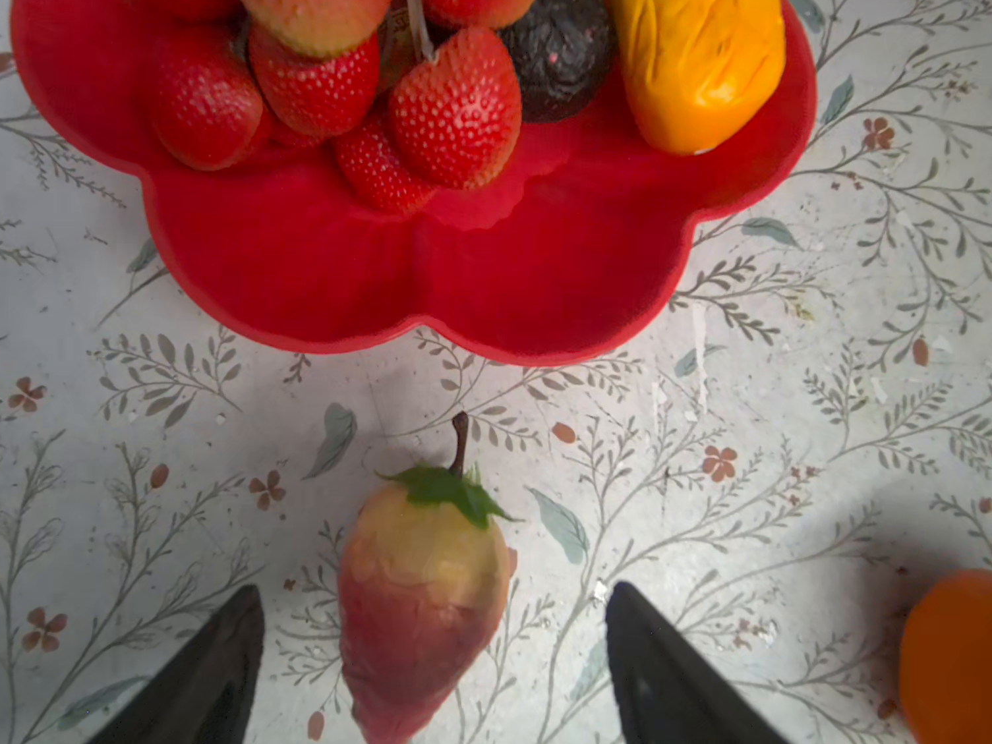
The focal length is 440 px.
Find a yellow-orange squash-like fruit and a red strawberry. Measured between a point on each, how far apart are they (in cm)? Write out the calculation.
Yellow-orange squash-like fruit: at (697, 49), depth ~ 12.9 cm
Red strawberry: at (424, 611), depth ~ 11.1 cm
Gap across the image ~ 16.3 cm
Depth gap = 12.9 - 11.1 = 1.8 cm
Distance = sqrt(gap across the image**2 + depth gap**2) = sqrt(16.3**2 + 1.8**2) = 16.4 cm
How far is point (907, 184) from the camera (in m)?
0.198
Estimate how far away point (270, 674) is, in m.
0.153
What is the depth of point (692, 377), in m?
0.178
